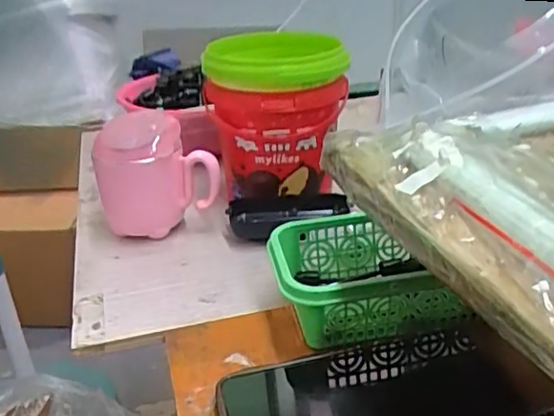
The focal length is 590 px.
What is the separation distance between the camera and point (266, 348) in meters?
0.400

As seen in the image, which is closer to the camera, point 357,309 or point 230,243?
point 357,309

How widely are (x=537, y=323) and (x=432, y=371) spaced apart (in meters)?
0.221

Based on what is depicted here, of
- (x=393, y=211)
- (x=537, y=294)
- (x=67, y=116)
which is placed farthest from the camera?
(x=67, y=116)

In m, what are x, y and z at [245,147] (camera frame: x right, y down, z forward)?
(-0.028, -0.055, 0.540)

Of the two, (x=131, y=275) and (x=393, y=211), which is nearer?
(x=393, y=211)

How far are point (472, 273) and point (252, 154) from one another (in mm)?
327

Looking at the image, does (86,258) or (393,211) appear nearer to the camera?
(393,211)

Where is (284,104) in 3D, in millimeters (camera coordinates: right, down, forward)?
(6, -87, 499)

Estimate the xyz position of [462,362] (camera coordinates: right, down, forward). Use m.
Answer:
(0.127, 0.106, 0.405)

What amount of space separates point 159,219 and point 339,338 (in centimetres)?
23.0

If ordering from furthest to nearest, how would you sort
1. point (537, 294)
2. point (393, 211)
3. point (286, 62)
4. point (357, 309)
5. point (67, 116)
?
1. point (67, 116)
2. point (286, 62)
3. point (357, 309)
4. point (393, 211)
5. point (537, 294)

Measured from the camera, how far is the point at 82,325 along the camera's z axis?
1.417 feet

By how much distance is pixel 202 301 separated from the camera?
0.451 meters

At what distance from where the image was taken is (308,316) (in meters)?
0.368

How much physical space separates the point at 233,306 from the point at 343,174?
0.519 ft

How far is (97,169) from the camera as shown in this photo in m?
0.527

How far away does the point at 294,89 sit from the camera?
518mm

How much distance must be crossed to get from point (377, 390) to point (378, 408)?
17 millimetres

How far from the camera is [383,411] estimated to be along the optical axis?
0.414 metres

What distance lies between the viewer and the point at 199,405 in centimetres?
35.5

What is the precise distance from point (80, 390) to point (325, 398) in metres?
0.435

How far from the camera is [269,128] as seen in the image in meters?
0.516
